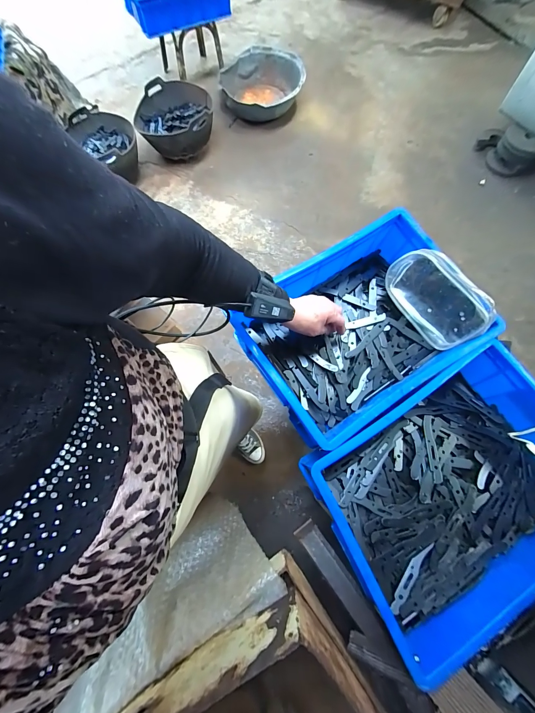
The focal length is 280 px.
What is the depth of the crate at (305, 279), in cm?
54.1
